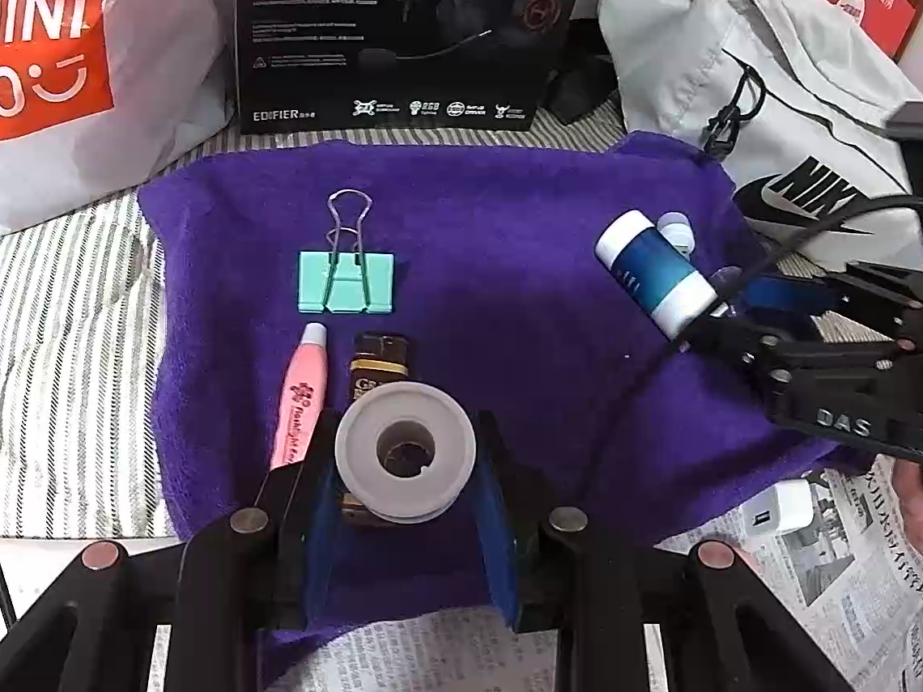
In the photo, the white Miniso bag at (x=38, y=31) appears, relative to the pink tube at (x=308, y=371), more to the left.
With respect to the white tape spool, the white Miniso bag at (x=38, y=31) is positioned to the left in the frame.
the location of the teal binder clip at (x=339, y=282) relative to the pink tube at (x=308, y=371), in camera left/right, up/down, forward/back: 0.9 centimeters to the right, 3.5 centimeters up and 2.7 centimeters forward
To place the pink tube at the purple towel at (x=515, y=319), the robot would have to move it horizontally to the right in the image.
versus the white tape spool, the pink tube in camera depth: farther
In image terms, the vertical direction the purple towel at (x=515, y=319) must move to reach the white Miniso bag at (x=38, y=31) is up.
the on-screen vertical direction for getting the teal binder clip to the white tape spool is down
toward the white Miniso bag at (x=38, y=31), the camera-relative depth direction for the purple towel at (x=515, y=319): closer
